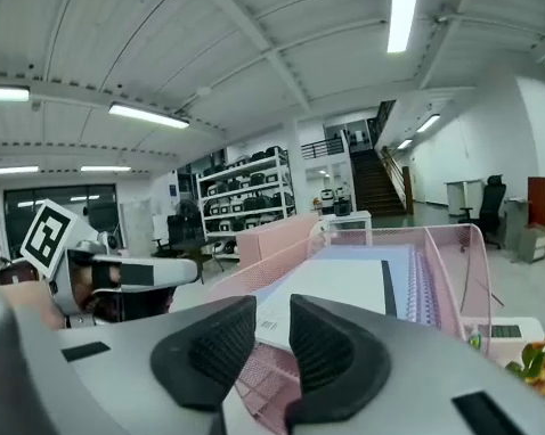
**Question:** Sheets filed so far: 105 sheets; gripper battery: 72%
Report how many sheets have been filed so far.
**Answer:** 105 sheets

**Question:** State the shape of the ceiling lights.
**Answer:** long and rectangular

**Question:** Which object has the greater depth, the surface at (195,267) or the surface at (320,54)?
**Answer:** surface at (320,54)

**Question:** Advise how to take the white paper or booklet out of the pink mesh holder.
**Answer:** Grip it gently by its upper edge and pull it straight out so it doesn't bend or catch on the mesh.

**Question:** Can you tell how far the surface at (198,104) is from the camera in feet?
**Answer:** 7.8

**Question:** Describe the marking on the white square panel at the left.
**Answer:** black-and-white square fiducial marker

